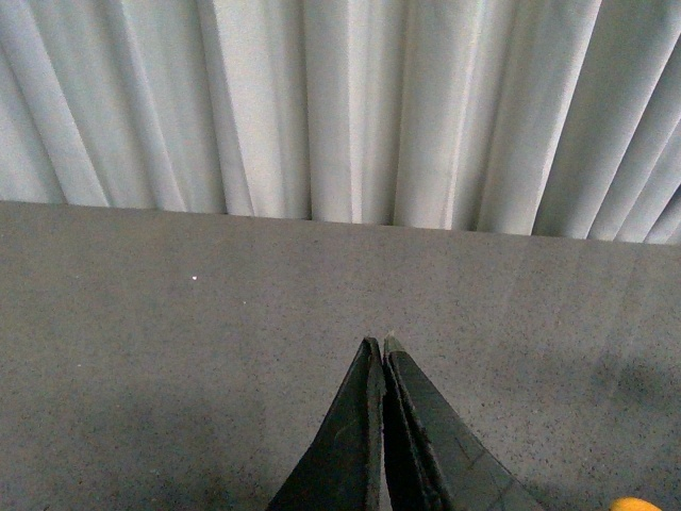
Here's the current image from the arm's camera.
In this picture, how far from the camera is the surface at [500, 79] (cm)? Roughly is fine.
55 cm
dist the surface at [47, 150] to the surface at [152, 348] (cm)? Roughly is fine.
42 cm
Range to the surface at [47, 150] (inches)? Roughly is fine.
25 in
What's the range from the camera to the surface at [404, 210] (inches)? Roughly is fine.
26 in
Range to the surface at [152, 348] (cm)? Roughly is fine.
43 cm
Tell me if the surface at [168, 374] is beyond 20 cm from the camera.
yes
